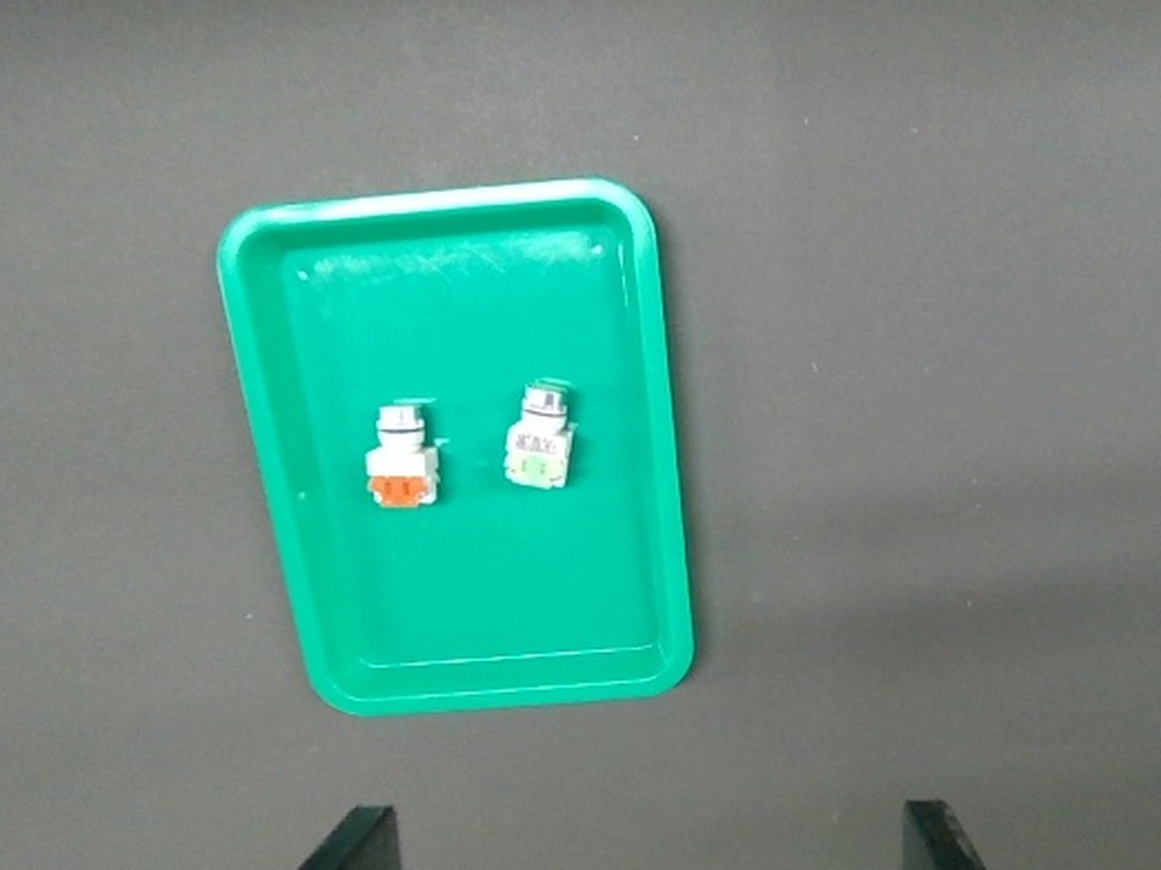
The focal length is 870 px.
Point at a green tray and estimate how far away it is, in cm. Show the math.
Position in the image: (508, 592)
Endpoints: (432, 193), (479, 705)
Apparent size = sqrt((479 - 432)^2 + (705 - 193)^2) = 514 px
True size: about 33.1 cm
Depth = focal length * true size / apparent size = 870 * 33.1 / 514 = 56.0 cm
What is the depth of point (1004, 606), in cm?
59.9
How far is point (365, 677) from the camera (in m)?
0.60
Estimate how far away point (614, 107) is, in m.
0.51
